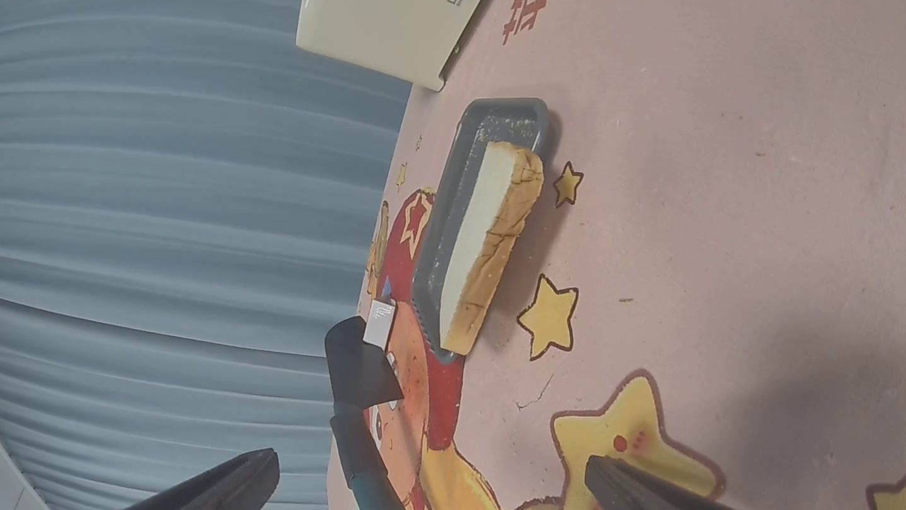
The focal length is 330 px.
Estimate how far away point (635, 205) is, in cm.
10.0
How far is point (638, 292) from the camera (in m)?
0.10
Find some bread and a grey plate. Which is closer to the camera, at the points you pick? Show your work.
Bread: at (508, 188), depth ~ 11.9 cm
Grey plate: at (491, 121), depth ~ 19.7 cm
Compare the depths: 11.9 < 19.7
Answer: bread
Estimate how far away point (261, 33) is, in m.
0.68
